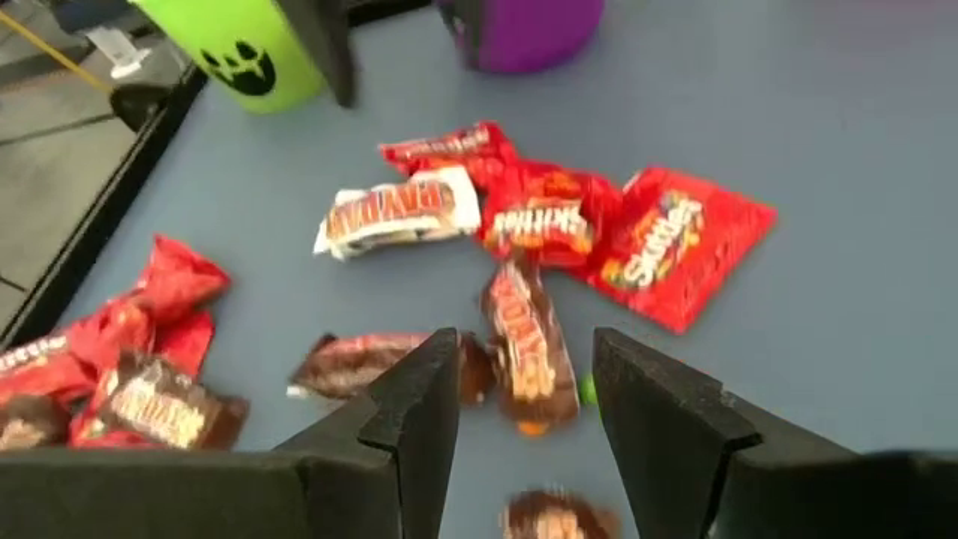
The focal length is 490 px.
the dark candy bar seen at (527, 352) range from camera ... 194 millimetres.
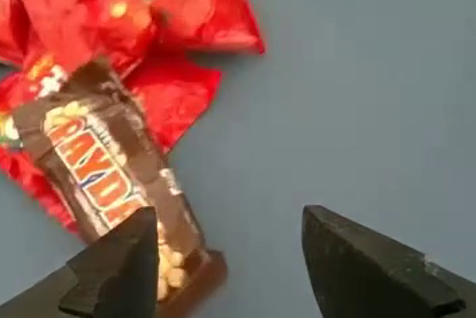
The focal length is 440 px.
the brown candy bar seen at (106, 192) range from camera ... 139 millimetres.
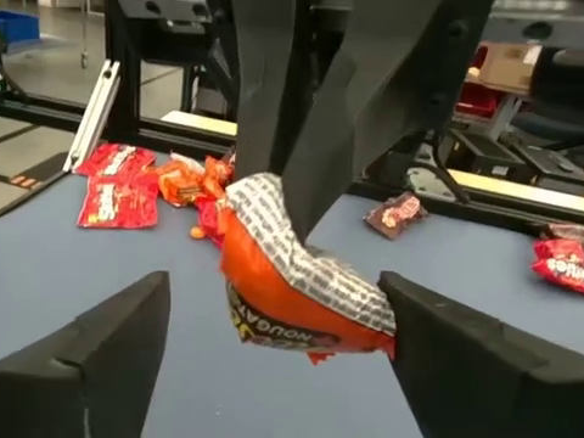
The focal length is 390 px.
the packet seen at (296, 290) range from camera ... 83 millimetres.
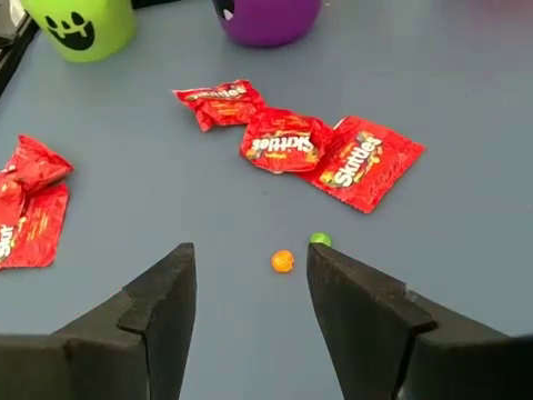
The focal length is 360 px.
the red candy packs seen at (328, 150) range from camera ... 305 millimetres.
